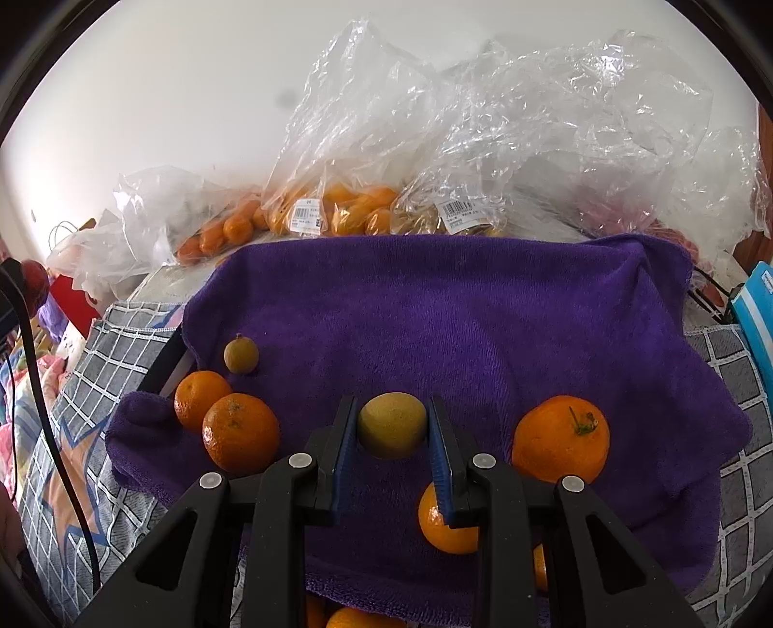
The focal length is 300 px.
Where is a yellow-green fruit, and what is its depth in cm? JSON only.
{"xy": [393, 425], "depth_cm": 10.2}
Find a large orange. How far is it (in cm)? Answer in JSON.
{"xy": [561, 438], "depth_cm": 9.1}
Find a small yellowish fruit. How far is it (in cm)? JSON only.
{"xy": [240, 354], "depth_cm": 17.0}
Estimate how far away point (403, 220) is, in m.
0.231
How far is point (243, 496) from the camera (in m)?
0.065
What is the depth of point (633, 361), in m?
0.132
